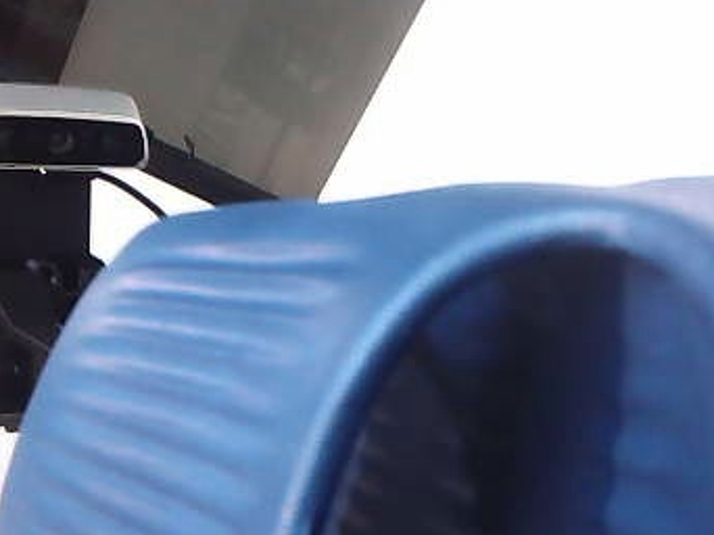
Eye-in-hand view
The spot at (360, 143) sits 72.1 centimetres from the camera.
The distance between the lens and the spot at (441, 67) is 61.0 centimetres.
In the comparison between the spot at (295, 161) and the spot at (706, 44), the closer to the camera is the spot at (706, 44).
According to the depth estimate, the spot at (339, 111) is 302.2 centimetres from the camera.
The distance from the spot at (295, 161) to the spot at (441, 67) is 247.4 centimetres.
